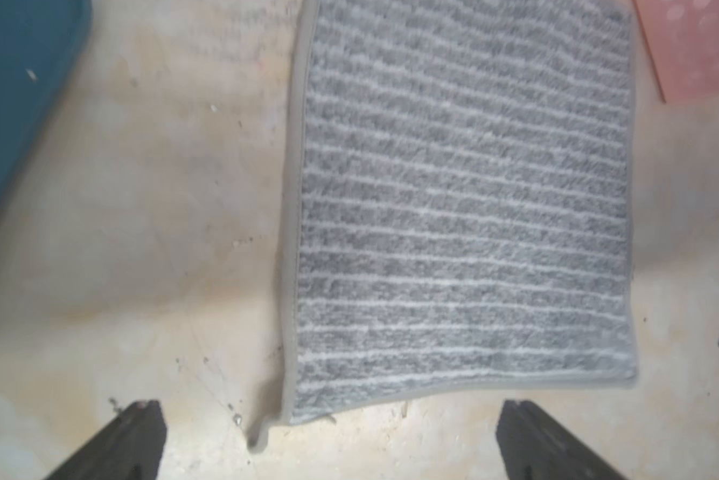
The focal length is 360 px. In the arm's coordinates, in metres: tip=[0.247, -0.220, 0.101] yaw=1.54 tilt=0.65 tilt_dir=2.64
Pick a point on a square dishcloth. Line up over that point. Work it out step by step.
Square dishcloth: pixel (457, 235)
Where the gripper would land: (260, 328)
Error right in the image ≈ 0.110 m
Error up in the image ≈ 0.041 m
Image right, in the arm's axes = (cos(yaw), sin(yaw)) = (cos(1.54), sin(1.54)) = (0.031, 1.000)
Image up, in the arm's axes = (-sin(yaw), cos(yaw)) = (-1.000, 0.031)
Move = error right × image right + error up × image up = 0.110 × (0.031, 1.000) + 0.041 × (-1.000, 0.031) = (-0.038, 0.111) m
Target = tip + move = (0.247, -0.220) + (-0.038, 0.111) = (0.209, -0.109) m
Distance to move = √((-0.038)² + 0.111²) = 0.117 m
Lined up before the move (within 0.02 m)? 0.117 ≥ 0.02, so no
